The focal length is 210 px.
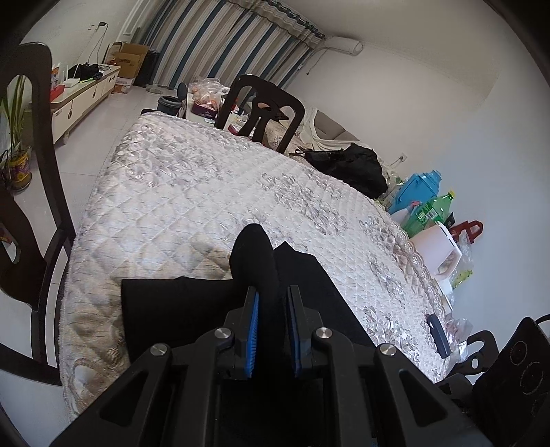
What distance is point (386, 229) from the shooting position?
0.627 metres

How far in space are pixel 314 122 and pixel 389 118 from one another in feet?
3.527

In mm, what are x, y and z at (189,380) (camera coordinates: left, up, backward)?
(25, -44, -51)

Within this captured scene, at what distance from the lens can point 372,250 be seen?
52.7cm

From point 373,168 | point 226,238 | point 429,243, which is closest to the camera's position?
point 226,238

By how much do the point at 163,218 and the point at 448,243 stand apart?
71.3cm

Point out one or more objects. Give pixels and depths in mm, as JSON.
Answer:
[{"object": "black bag", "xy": [358, 165], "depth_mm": 1463}, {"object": "quilted white cover", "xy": [193, 193], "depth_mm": 279}, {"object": "blue container", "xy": [421, 191], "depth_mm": 745}, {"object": "white box", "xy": [440, 248], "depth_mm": 497}]

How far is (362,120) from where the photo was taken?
7.421ft

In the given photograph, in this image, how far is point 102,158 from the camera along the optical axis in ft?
3.493

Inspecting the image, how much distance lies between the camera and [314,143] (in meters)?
2.445

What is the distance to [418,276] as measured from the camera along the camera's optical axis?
1.736 feet

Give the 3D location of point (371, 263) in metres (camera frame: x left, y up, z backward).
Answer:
(-0.237, -0.061, -0.465)

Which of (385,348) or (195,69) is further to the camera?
(195,69)

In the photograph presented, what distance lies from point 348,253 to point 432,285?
0.361 m

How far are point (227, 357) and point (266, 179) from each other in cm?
40.7

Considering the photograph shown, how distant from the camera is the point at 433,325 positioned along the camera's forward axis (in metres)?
0.435

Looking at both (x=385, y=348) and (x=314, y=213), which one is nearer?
(x=385, y=348)

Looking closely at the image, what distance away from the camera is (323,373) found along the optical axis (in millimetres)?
64
